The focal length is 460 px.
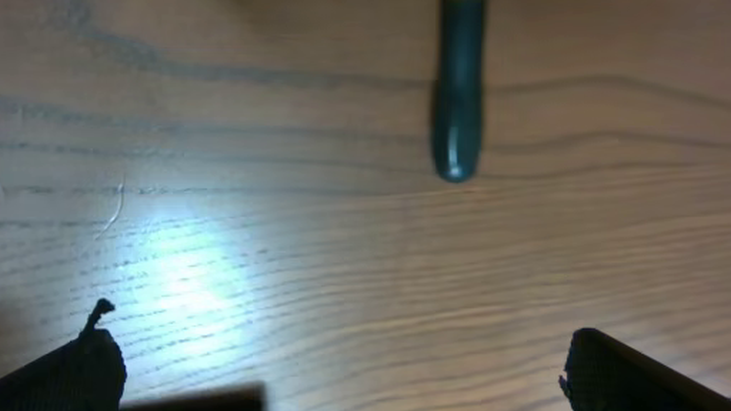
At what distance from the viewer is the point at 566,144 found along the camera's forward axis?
22.4 centimetres

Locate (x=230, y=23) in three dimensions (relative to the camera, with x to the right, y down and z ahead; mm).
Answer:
(-52, -70, 175)

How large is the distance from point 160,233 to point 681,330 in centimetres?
30.1

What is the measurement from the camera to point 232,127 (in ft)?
0.62

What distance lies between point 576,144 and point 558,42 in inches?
1.96

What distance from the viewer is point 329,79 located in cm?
19.0

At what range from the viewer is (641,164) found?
0.777 feet

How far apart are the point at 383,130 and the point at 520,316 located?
0.438 feet

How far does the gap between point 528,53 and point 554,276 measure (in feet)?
0.39

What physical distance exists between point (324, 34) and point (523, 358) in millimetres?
209

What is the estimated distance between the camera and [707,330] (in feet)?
0.96

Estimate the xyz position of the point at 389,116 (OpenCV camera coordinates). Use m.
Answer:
(0.010, -0.039, 0.201)

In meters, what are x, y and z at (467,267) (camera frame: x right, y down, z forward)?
(0.052, 0.032, 0.241)

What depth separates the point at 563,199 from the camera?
0.24 m

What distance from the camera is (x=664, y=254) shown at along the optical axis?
0.26 metres

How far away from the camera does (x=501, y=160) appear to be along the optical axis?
0.724 feet

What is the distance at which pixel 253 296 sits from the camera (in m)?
0.22

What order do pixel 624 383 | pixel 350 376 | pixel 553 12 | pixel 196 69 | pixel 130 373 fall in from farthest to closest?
pixel 350 376 > pixel 130 373 > pixel 553 12 > pixel 196 69 > pixel 624 383

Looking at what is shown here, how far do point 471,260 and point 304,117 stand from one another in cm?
11.2

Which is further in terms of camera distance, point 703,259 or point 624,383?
point 703,259

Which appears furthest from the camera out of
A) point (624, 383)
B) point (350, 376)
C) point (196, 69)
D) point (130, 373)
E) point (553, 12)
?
point (350, 376)

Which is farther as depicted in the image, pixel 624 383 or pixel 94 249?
pixel 94 249

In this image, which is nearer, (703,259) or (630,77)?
(630,77)
